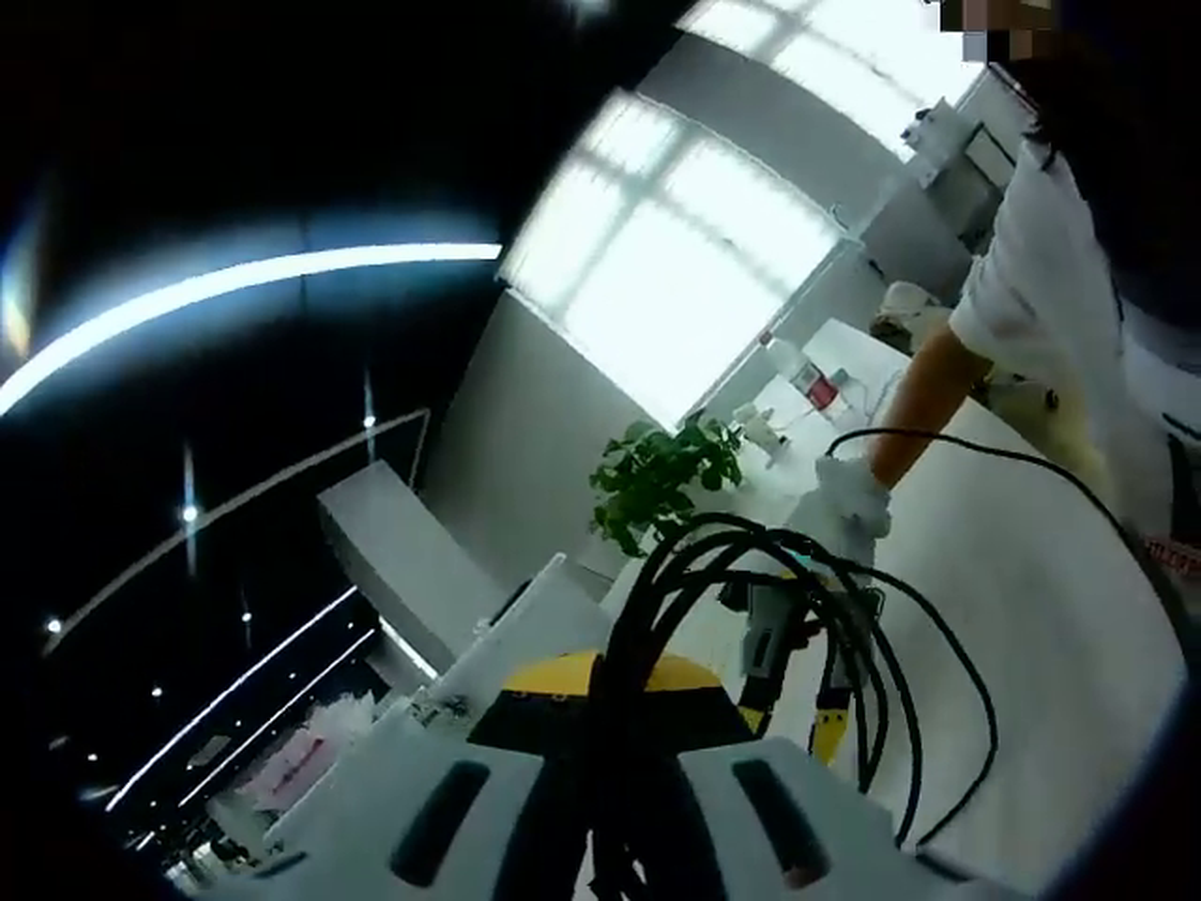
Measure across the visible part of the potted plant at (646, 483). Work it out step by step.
Physical size ≈ 46.1 cm
Opposite edges: (592, 525), (727, 423)
Size in pixels = √((727 − 592)² + (525 − 423)²) = 169 px
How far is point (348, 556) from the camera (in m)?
2.598
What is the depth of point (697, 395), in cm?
262.2
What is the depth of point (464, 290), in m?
2.763
